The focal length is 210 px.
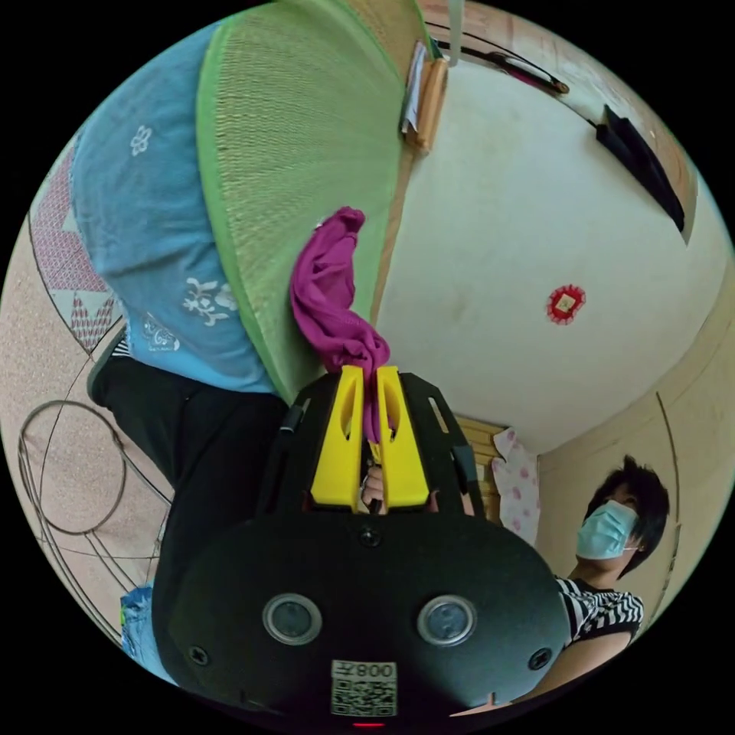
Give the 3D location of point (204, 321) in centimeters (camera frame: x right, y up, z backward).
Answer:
(-19.5, 6.2, -20.3)

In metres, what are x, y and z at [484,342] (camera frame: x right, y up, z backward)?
(0.775, 0.219, -1.338)

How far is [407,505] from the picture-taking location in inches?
2.43

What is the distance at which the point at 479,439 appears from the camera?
6.716 ft

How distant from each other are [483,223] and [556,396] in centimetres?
158.3

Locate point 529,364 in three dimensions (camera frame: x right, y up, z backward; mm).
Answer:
(1177, 74, -1338)

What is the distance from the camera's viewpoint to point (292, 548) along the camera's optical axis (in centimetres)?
4.3

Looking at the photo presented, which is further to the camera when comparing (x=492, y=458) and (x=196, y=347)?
(x=492, y=458)

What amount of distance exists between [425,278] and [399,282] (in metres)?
0.156

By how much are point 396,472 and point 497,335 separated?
1.479 meters

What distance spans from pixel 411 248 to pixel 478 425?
1922mm

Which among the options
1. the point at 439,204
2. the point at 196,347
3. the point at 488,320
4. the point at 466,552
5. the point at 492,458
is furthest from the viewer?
the point at 492,458

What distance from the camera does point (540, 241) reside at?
726mm

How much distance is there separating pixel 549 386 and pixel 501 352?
0.614 metres

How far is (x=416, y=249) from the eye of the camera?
1000 millimetres

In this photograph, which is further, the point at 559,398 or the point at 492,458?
the point at 492,458

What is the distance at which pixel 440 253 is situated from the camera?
0.975 m

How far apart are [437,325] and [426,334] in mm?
113

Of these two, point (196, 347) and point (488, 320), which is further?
point (488, 320)

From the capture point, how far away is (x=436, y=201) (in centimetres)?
76.9

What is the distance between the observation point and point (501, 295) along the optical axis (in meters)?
1.043

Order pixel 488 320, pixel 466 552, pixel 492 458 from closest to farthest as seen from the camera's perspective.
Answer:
pixel 466 552
pixel 488 320
pixel 492 458

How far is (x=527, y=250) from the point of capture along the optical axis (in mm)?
794
